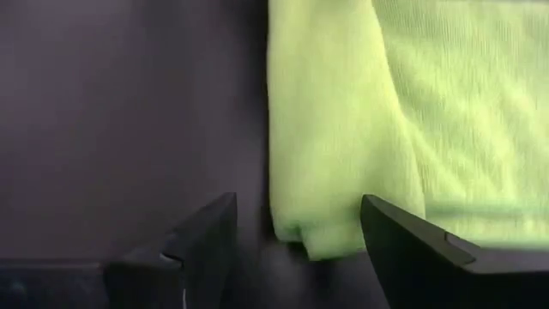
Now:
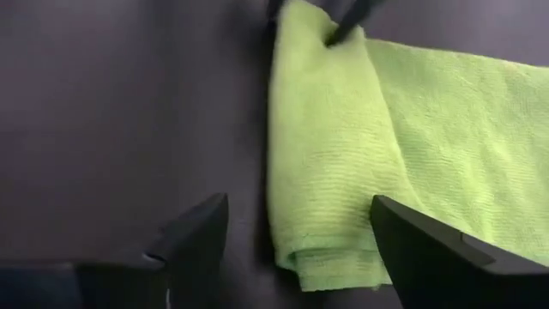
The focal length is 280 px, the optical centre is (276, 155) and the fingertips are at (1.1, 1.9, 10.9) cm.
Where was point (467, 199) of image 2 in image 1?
[486, 154]
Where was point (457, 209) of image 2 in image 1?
[477, 164]
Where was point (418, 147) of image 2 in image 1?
[431, 103]
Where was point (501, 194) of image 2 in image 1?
[521, 145]
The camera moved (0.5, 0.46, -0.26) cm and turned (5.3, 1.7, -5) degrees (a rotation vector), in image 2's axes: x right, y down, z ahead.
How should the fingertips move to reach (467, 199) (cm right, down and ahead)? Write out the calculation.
Same point in image 1: (486, 154)
Lens distortion: small
With the camera's turn undone = (486, 154) rotated by (-5.3, -1.7, 5) degrees = (473, 197)
Disparity in x = 473 - 467 = 6 px, too small to triangulate
Depth by eye ≈ 15.4 cm
Right of the camera ≈ 10.7 cm
Down from the camera ≈ 2.4 cm
From the fingertips = (right, down, depth) - fingertips = (10.7, 2.4, 15.4) - (1.1, 1.9, 10.9) = (9.6, 0.5, 4.5) cm
Is that point where the fingertips would close? no
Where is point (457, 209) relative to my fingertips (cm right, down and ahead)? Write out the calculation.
Same point in image 1: (477, 164)
Lens distortion: small
With the camera's turn undone = (477, 164) rotated by (-5.3, -1.7, 5) degrees = (464, 207)
Disparity in x = 464 - 457 = 7 px, too small to triangulate
Depth by eye ≈ 15.1 cm
Right of the camera = (x - centre x) · depth / focal length = (457 - 276) · 15.1 / 280 = 9.8 cm
Down from the camera = (y - centre y) · depth / focal length = (209 - 155) · 15.1 / 280 = 2.9 cm
From the fingertips = (right, down, depth) - fingertips = (9.8, 2.9, 15.1) - (1.1, 1.9, 10.9) = (8.7, 1.0, 4.2) cm
Is that point where the fingertips would close? no
